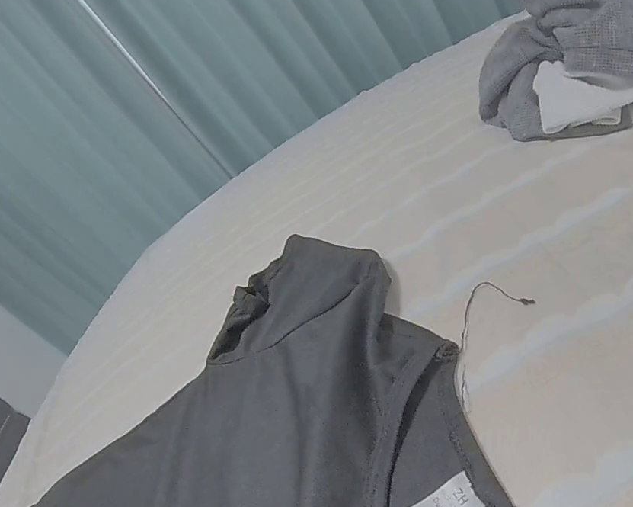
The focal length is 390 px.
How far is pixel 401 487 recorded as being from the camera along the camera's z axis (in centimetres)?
15.2

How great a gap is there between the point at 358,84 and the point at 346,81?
0.05 metres

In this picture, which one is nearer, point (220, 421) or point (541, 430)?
point (541, 430)

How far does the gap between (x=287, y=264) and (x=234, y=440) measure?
20.4 cm

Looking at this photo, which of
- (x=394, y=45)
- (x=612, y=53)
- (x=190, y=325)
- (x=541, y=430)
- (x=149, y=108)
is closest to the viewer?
(x=541, y=430)

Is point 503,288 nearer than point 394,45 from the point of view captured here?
Yes

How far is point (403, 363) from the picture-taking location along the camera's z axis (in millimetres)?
199

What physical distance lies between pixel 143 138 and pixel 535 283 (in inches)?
71.73

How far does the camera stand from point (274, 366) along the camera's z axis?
0.29 meters

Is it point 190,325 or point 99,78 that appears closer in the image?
point 190,325

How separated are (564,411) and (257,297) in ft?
0.98

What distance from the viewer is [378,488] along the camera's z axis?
15.6 centimetres

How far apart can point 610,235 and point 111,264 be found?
2280 mm

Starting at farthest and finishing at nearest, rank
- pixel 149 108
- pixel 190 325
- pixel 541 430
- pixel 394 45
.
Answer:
pixel 149 108 → pixel 394 45 → pixel 190 325 → pixel 541 430

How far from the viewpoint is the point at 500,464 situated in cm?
13.4

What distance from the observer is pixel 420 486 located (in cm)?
14.6

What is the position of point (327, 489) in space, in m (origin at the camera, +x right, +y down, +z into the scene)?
(0.002, 0.110, 0.165)

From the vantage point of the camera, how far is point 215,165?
1.75 meters

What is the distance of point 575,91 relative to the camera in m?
0.29

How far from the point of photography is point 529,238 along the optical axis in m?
0.23

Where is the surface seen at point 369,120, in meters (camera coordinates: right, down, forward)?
(0.097, -0.266, 0.798)

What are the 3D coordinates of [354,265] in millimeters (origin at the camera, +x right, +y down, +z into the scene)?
(30, 9, 316)

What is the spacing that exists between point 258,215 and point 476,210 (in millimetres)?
481
